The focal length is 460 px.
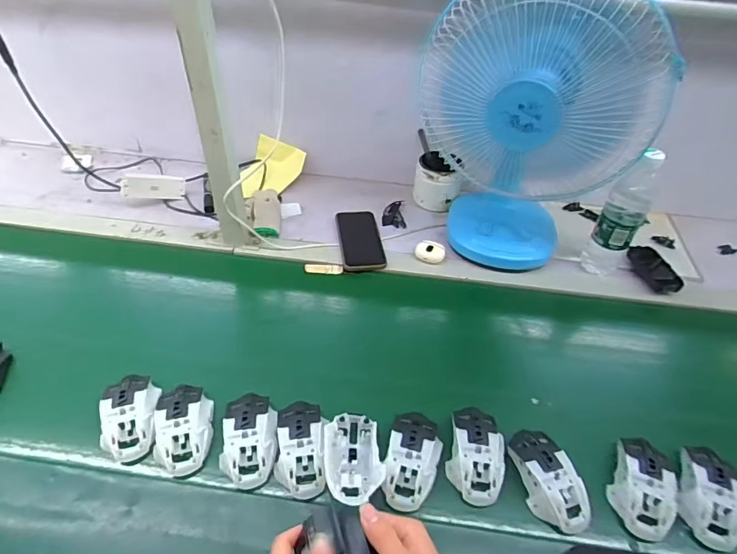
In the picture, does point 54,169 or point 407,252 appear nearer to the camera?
point 407,252

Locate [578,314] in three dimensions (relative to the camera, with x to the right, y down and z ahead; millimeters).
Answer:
(445, 79, 969)

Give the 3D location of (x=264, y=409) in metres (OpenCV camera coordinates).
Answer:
(-0.131, 0.167, 0.577)

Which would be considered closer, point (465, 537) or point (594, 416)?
point (465, 537)

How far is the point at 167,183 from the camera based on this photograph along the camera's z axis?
2.991 feet

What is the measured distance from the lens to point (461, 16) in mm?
583

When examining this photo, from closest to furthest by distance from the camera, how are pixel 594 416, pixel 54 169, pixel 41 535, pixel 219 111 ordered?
1. pixel 41 535
2. pixel 219 111
3. pixel 54 169
4. pixel 594 416

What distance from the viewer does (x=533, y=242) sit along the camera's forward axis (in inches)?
31.22

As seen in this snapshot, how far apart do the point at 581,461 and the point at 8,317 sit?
1.35m

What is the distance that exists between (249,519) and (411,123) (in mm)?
722

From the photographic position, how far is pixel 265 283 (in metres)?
1.08

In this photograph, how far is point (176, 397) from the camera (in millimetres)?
577

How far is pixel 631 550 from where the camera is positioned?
504 millimetres

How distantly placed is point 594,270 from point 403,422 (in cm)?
49.1

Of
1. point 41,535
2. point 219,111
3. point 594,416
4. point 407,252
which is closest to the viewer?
point 41,535

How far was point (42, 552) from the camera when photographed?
472 millimetres

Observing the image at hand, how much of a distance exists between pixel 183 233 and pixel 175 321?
18.2 centimetres

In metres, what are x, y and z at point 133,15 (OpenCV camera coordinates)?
(-0.444, -0.495, 0.865)

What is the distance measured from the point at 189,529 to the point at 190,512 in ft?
0.05

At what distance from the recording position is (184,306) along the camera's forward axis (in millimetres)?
767

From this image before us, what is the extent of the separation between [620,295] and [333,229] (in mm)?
553

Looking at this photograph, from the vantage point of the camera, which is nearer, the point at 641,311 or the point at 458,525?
the point at 458,525

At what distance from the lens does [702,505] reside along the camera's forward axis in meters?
0.52
